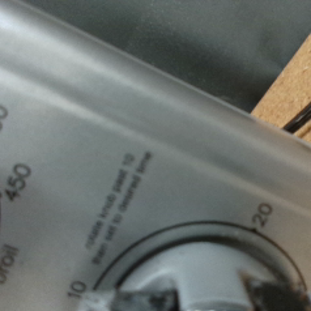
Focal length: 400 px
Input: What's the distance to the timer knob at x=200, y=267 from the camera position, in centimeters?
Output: 6.6 cm
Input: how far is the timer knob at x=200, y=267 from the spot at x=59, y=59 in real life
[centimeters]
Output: 4.0 cm
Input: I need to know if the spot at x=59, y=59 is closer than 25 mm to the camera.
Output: No
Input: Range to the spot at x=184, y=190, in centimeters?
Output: 6.8 cm
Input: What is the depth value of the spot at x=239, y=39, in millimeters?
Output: 320 mm
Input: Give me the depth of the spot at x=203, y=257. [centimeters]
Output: 6.8 cm
